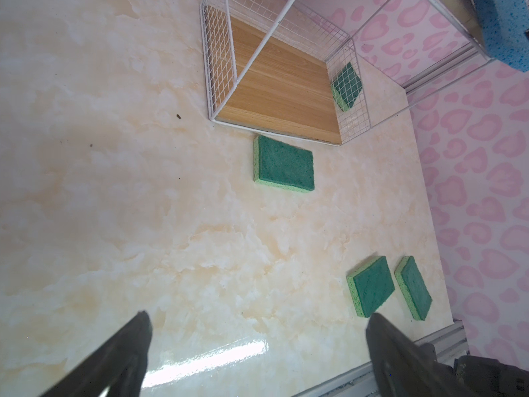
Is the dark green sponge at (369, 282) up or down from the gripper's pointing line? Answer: It's down in the gripper's frame.
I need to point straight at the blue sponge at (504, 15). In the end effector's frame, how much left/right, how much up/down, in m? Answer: It's 0.253 m to the right and 0.141 m up.
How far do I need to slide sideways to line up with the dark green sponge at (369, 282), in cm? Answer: Around 21.1 cm to the right.
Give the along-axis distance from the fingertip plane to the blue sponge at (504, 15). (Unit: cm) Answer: 22.0 cm.
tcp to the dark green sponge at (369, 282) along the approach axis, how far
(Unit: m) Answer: About 0.246 m along the axis.
